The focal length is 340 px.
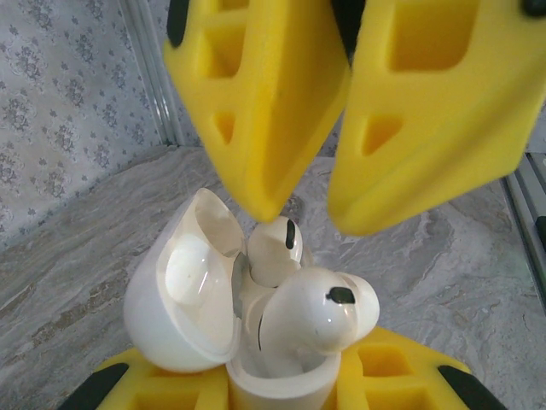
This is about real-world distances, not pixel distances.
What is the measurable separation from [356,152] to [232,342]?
0.039m

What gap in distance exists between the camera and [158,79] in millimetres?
778

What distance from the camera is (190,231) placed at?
0.066 meters

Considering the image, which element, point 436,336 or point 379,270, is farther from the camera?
point 379,270

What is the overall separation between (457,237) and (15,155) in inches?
26.49

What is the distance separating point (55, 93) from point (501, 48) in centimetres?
70.2

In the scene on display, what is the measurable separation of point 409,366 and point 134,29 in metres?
0.836

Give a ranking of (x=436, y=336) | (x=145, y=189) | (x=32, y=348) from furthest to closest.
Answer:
(x=145, y=189) > (x=32, y=348) > (x=436, y=336)

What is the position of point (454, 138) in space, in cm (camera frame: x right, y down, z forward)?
(2.3, -0.8, 4.2)

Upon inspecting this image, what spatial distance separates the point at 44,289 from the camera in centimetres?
42.4

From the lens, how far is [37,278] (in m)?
0.443

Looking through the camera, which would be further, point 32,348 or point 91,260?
point 91,260

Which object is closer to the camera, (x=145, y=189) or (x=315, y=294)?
(x=315, y=294)

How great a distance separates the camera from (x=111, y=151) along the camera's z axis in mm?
709

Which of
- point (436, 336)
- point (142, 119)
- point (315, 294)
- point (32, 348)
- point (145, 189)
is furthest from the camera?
point (142, 119)

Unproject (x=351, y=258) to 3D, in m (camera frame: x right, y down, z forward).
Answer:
(0.101, 0.068, 0.426)

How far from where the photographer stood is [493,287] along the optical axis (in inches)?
14.50

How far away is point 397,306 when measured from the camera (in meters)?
0.360

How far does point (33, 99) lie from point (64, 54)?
10.6 centimetres

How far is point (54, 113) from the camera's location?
0.583 m

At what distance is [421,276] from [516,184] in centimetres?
27.6

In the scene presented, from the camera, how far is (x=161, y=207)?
0.564 meters

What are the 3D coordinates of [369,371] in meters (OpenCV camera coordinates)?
(0.021, 0.035, 0.070)
